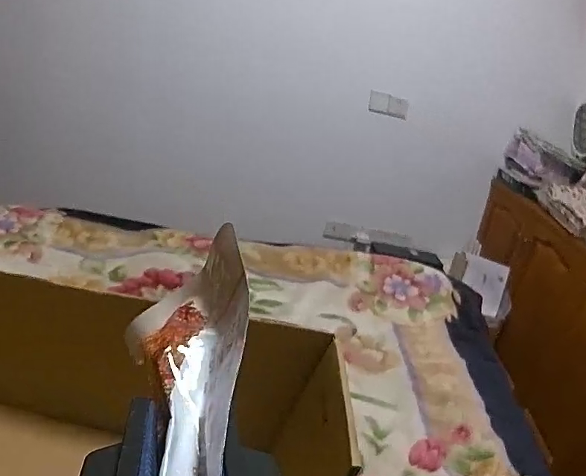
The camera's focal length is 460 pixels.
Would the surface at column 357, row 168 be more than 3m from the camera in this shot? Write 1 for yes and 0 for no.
0
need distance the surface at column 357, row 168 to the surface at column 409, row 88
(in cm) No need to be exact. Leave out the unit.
44
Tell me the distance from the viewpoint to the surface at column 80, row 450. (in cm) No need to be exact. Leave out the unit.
28
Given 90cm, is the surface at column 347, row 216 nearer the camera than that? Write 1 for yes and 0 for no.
0
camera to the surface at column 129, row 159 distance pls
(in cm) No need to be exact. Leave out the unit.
192
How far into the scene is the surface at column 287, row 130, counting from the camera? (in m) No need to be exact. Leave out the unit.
1.93
